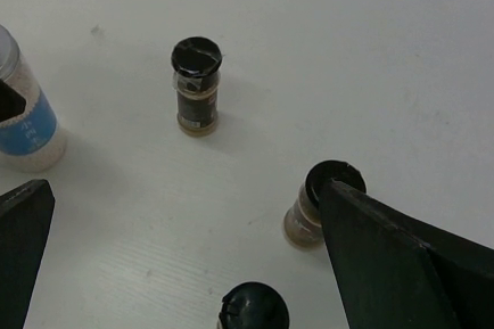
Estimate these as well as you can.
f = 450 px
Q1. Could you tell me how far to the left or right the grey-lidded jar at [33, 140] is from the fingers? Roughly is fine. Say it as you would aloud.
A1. left thirteen centimetres

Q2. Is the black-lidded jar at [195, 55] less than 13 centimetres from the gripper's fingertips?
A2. no

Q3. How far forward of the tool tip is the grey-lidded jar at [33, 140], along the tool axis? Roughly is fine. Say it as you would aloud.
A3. sixteen centimetres

